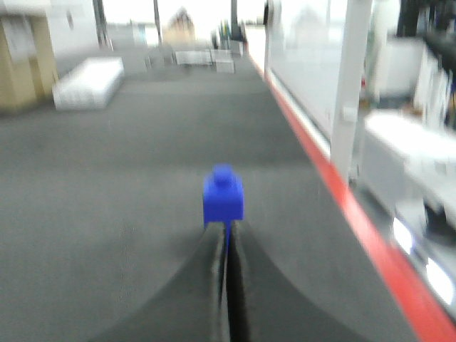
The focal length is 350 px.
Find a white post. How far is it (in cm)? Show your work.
Location: (357, 19)
Edge pixels: (338, 87), (359, 90)
Size in pixels = sqrt((359 - 338)^2 + (90 - 87)^2) = 21 px
Real size ≈ 3.6 cm
Distance = focal length * real size / size in pixels = 350 * 3.6 / 21 = 60.0 cm
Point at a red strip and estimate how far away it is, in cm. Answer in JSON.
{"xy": [431, 324], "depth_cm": 31.8}
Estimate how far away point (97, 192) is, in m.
0.555
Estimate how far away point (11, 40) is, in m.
0.954
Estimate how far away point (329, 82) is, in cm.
71.7
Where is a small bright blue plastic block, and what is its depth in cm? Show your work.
Location: (224, 192)
Edge pixels: (203, 202), (243, 202)
Size in pixels = 243 - 203 = 40 px
Real size ≈ 4.4 cm
Distance = focal length * real size / size in pixels = 350 * 4.4 / 40 = 38.5 cm
